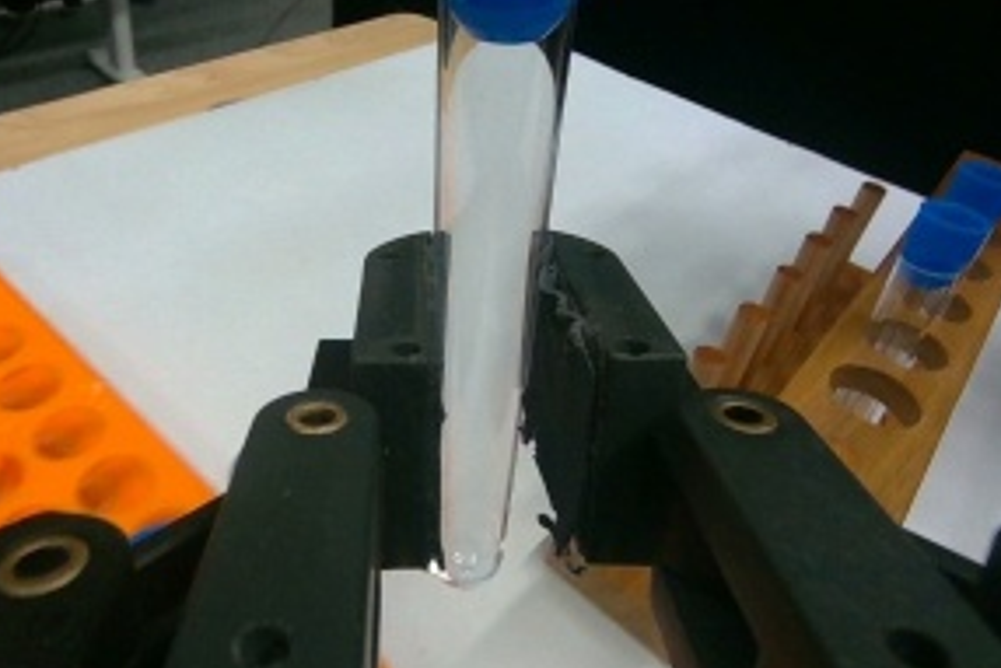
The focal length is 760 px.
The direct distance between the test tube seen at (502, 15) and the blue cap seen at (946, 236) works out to 17.8 centimeters.
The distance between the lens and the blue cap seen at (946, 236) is 18.9 centimeters.
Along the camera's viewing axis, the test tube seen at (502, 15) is 6.4 centimeters out.
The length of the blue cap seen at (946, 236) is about 2.2 centimeters.
